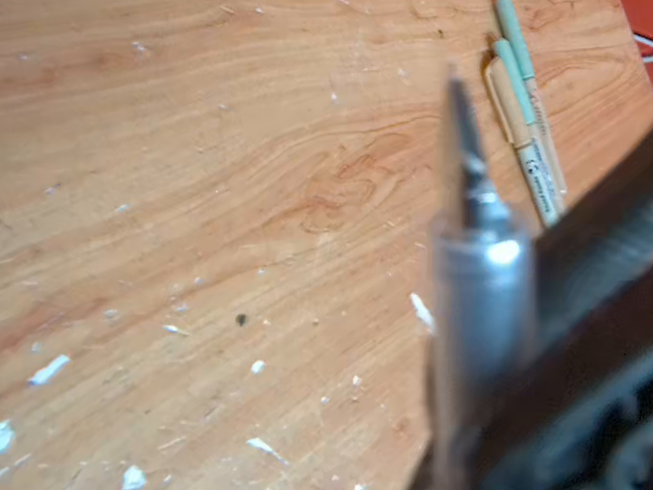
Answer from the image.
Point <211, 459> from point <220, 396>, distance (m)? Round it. My estimate is 0.02 m.
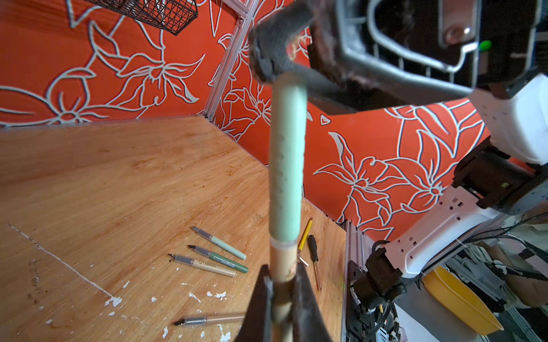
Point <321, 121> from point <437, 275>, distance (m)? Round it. My estimate is 0.65 m.
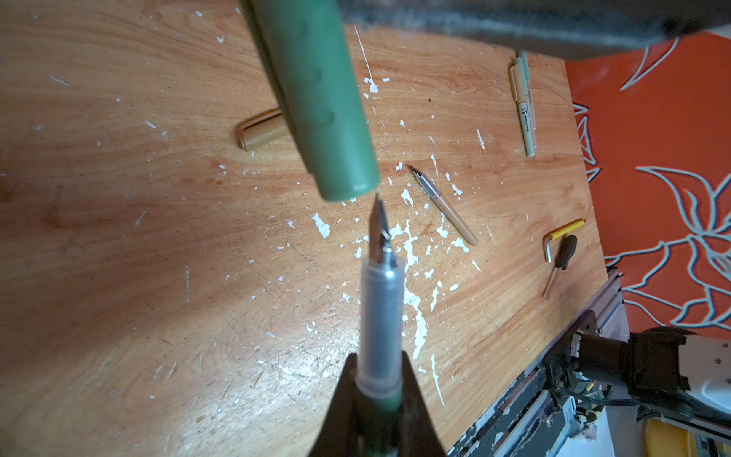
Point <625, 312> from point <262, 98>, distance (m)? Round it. My estimate is 0.84 m.
